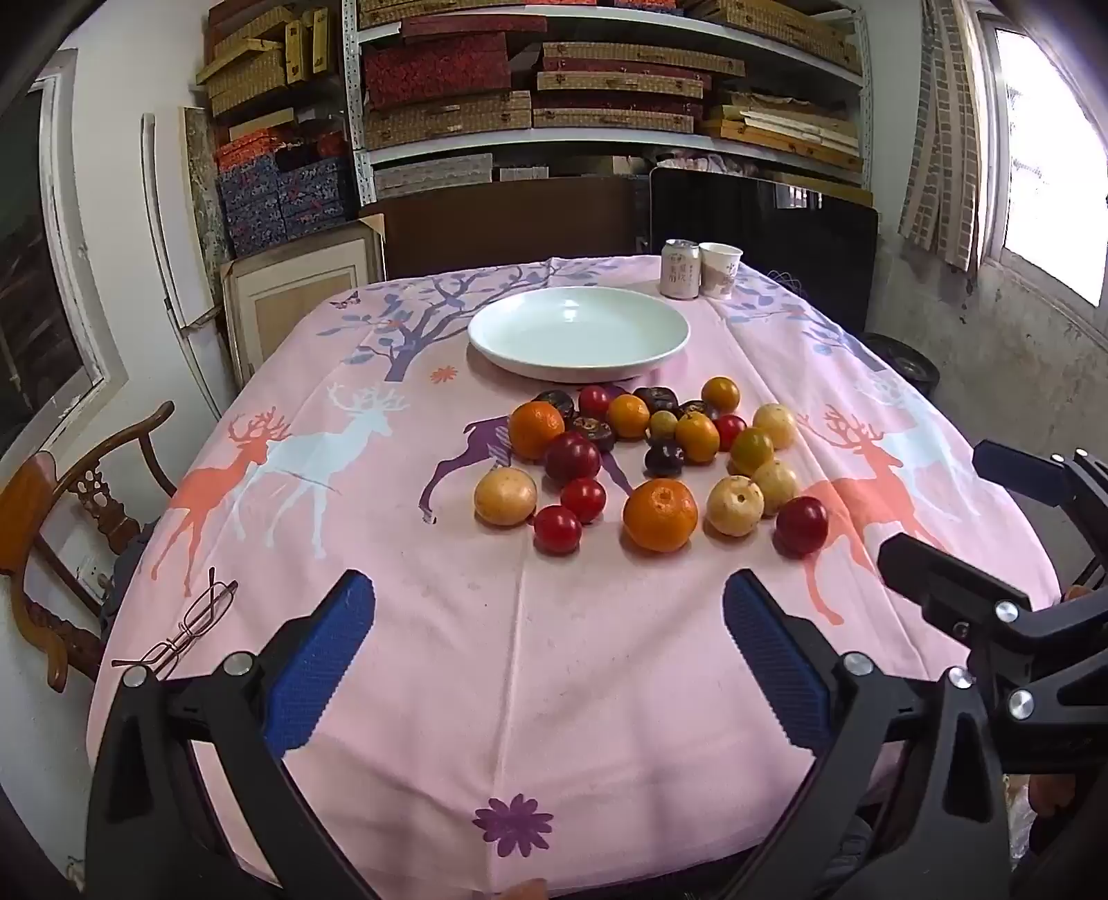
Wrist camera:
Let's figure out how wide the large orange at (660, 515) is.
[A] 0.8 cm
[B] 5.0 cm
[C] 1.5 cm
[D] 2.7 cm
[B]
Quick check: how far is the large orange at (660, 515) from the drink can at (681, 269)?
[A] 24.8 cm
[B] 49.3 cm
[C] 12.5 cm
[B]
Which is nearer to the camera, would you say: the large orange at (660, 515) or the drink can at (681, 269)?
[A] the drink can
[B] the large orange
[B]
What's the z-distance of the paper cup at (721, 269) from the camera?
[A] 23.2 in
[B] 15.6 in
[A]
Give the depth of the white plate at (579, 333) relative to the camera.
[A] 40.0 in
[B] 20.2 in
[B]
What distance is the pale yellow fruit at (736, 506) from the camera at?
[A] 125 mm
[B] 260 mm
[B]
